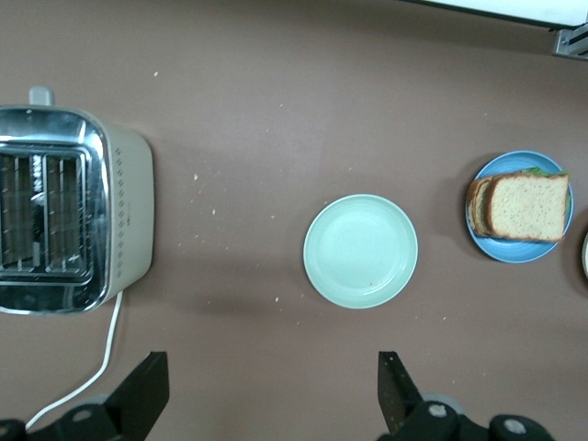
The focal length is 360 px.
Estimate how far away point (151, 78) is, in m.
0.574
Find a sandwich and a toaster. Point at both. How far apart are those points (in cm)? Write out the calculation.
Sandwich: pixel (519, 206), depth ≈ 57.5 cm
Toaster: pixel (76, 172), depth ≈ 44.6 cm
Difference in the image plane ≈ 64.2 cm
Depth difference = 57.5 - 44.6 = 12.9 cm
Straight-line distance = sqrt(difference in the image plane^2 + depth difference^2) = sqrt(64.2^2 + 12.9^2) = 65.5 cm
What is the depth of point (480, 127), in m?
0.625
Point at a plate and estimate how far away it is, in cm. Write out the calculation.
Pixel: (360, 243)
Opposite edges: (303, 251), (417, 251)
Span in the image = 417 - 303 = 114 px
True span ≈ 19.7 cm
Depth = focal length * true span / span in the image = 360 * 19.7 / 114 = 62.2 cm
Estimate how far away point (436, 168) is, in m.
0.626
